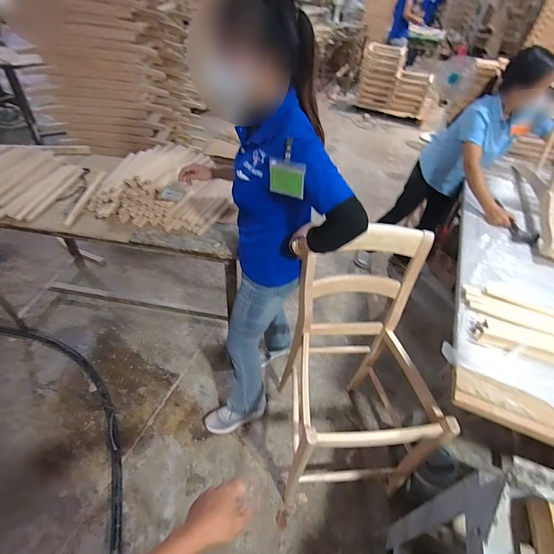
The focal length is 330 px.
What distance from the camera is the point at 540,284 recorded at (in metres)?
1.20

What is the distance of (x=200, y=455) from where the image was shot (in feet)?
4.61

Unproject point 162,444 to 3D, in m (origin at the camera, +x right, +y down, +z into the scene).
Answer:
(-0.495, 0.724, 1.424)

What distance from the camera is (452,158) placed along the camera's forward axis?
1.79 meters

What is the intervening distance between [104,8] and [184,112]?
77.7 centimetres

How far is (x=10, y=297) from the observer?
187.3 cm

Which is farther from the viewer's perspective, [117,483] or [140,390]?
[140,390]

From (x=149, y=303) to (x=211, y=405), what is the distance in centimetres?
72.8

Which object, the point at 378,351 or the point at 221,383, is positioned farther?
the point at 221,383

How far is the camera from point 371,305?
2.11m

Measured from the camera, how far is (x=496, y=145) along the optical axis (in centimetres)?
158.1

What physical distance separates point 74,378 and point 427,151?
2203 millimetres

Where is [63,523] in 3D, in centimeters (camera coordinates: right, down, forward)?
(-78.4, 90.8, 121.1)

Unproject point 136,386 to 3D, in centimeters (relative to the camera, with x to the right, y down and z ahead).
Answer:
(-68.6, 53.3, 160.9)

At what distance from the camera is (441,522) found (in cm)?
91.7

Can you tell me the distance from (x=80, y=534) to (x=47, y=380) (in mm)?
709

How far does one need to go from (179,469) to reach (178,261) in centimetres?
119.6

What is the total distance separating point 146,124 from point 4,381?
1.59m

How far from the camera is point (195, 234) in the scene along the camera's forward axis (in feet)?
4.00

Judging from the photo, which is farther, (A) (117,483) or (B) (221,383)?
(B) (221,383)

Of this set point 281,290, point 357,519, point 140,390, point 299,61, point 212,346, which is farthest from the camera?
point 212,346

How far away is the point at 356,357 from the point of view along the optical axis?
1803 millimetres

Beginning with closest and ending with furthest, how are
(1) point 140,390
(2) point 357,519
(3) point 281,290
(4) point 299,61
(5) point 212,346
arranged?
(4) point 299,61 → (3) point 281,290 → (2) point 357,519 → (1) point 140,390 → (5) point 212,346
